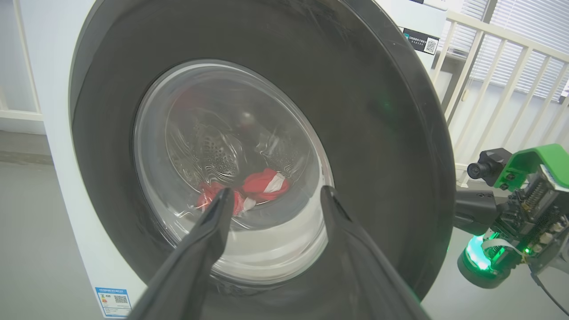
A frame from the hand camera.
[request] distance from camera to the spot at (518, 54), in millimeters? Leave out the unit.
[reply] 1067
[request] From the camera, how far is the white railing at (498, 58), in millimeters? Leave out the unit.
[reply] 1086
[request] Work out how far the spot at (494, 135) is from the camera's viewpoint. Give it in millimeters. Leave out the unit.
[reply] 1274
[request] Tell me how far into the scene the spot at (496, 13) sits, measured from the camera. Give it in millimeters. Leave out the unit.
[reply] 1049
